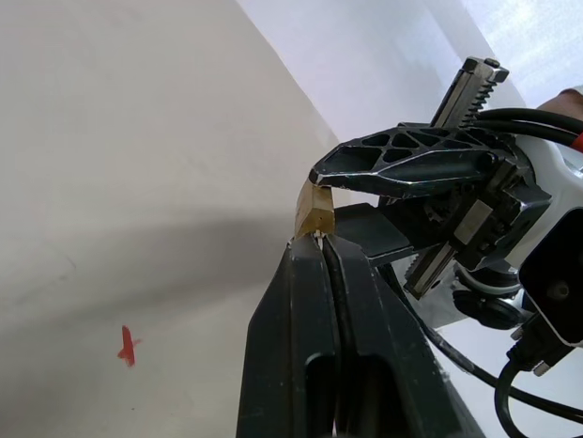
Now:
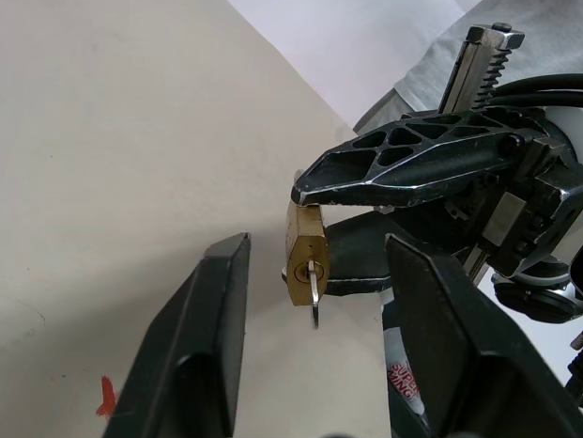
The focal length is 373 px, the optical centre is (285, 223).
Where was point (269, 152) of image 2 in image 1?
[266, 147]
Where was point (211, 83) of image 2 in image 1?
[218, 74]
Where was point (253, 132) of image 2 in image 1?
[252, 126]
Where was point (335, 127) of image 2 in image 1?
[323, 133]
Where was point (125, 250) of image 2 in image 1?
[143, 216]
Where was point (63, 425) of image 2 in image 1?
[91, 361]
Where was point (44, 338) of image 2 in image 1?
[75, 284]
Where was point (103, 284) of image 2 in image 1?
[124, 244]
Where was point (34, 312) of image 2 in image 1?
[66, 259]
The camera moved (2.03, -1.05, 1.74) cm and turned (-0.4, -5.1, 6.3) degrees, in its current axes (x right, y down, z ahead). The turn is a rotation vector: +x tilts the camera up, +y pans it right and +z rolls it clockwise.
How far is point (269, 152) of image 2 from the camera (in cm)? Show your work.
In image 1: (266, 147)
Lens distortion: small
With the camera's turn undone = (266, 147) rotated by (0.4, 5.1, -6.3) degrees = (291, 145)
Shift in x = 291 − 269 = 22 px
Pixels from centre = 291 − 285 = 6 px
Depth = (focal length × move right − pixels from centre × move ahead) / shift = (373 × 2.03 − 6 × 1.74) / 22 = (757.19 − 10.44) / 22 = 746.75 / 22 = 33.9 cm
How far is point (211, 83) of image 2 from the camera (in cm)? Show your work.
In image 1: (218, 74)
Lens distortion: small
With the camera's turn undone = (218, 74) rotated by (0.4, 5.1, -6.3) degrees = (236, 79)
Shift in x = 236 − 211 = 25 px
Pixels from centre = 236 − 285 = -49 px
Depth = (focal length × move right − pixels from centre × move ahead) / shift = (373 × 2.03 − (-49) × 1.74) / 25 = (757.19 − (-85.26)) / 25 = 842.45 / 25 = 33.7 cm
